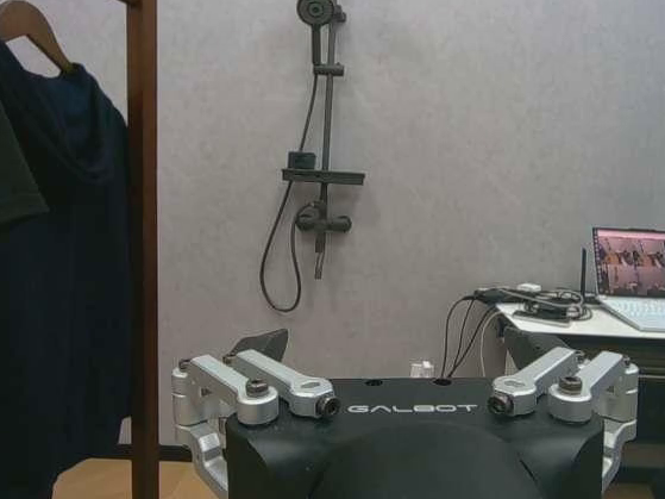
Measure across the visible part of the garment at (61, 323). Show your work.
Actual span ~ 65.3 cm
Edges: (61, 74), (61, 471)
Span in the image = 471 - 74 = 397 px
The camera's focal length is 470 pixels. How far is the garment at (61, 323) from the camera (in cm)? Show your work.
Depth = focal length * actual span / span in the image = 470 * 65.3 / 397 = 77.3 cm
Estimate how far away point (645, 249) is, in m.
1.540
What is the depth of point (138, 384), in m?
0.912
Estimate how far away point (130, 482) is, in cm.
164.1
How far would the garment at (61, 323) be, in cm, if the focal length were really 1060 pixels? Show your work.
Depth = focal length * actual span / span in the image = 1060 * 65.3 / 397 = 174.4 cm
